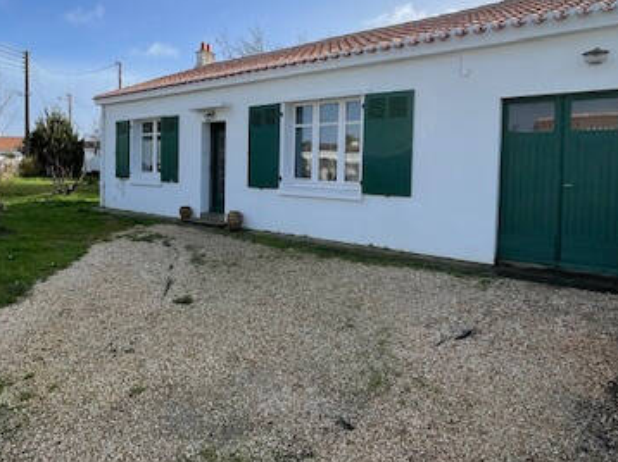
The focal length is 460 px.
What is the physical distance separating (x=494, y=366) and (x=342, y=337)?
1276 millimetres

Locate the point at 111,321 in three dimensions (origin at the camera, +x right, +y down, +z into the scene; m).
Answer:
(-2.13, 0.96, 4.89)

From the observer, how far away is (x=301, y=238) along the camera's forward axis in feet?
28.8

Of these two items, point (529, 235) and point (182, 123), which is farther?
point (182, 123)

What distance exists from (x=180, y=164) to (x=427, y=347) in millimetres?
8106

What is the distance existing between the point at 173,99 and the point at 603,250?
8.95 meters

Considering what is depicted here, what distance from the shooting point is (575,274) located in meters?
6.38

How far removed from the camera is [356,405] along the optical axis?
11.3ft

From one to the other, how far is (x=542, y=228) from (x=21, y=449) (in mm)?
6290

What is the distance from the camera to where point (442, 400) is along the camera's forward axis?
3.54 m

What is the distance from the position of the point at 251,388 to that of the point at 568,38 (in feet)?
18.9

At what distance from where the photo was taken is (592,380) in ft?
12.7

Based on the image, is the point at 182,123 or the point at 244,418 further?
the point at 182,123

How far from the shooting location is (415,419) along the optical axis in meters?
3.30

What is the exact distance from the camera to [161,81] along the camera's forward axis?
1184 centimetres

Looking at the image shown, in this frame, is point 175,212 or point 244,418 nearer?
point 244,418

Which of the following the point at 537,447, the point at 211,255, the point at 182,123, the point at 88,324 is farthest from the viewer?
the point at 182,123

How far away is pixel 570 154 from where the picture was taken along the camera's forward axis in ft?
20.7

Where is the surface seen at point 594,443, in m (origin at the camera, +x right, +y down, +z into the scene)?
(1.65, 1.23, 3.11)

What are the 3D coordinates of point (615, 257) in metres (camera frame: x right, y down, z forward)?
(3.68, 0.28, 6.21)

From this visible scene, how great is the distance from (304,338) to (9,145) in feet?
192

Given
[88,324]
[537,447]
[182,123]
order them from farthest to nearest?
[182,123] > [88,324] > [537,447]

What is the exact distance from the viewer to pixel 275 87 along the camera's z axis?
29.1ft
